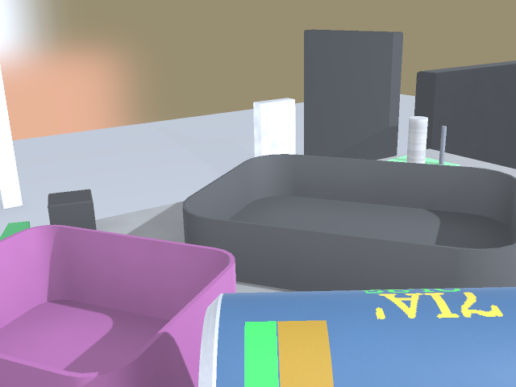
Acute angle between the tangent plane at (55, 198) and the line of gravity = 90 deg
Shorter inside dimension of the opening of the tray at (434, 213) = 0.16 metres
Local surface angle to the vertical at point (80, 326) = 90 deg
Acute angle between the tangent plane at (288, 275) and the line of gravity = 0 deg
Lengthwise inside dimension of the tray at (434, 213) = 0.20 metres
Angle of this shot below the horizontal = 18 deg
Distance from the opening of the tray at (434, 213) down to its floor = 0.04 metres
